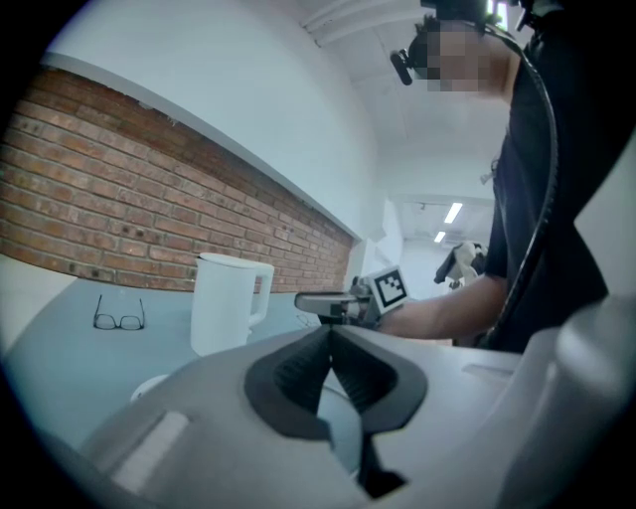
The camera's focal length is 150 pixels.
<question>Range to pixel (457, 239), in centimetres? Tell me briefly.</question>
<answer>From where the picture was taken, pixel (457, 239) is about 422.0 centimetres away.</answer>
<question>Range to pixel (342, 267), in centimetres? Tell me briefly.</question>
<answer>From where the picture was taken, pixel (342, 267) is about 178.9 centimetres away.</answer>
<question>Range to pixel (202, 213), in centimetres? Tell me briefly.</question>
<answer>From where the picture was taken, pixel (202, 213) is about 54.7 centimetres away.</answer>
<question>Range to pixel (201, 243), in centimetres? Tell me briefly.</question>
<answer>From where the picture was taken, pixel (201, 243) is about 56.0 centimetres away.</answer>
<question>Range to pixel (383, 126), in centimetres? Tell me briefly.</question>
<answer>From where the picture was taken, pixel (383, 126) is about 175.9 centimetres away.</answer>
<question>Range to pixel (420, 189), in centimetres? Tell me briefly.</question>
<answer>From where the picture was taken, pixel (420, 189) is about 164.4 centimetres away.</answer>
